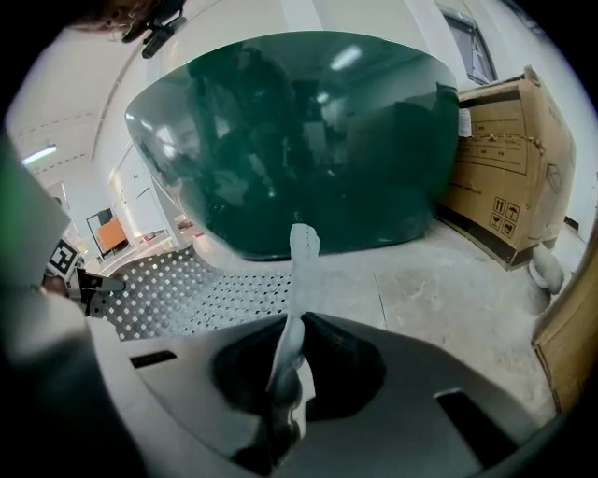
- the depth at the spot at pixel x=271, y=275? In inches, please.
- ~14.8 inches
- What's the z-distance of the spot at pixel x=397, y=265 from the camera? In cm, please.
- ~32.9 centimeters
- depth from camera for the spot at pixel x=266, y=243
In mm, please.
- ~403 millimeters
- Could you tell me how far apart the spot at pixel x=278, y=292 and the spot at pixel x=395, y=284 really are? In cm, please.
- ~26.9 centimeters
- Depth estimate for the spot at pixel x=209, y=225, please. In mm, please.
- ~386 millimeters
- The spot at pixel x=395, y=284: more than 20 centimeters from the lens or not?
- yes
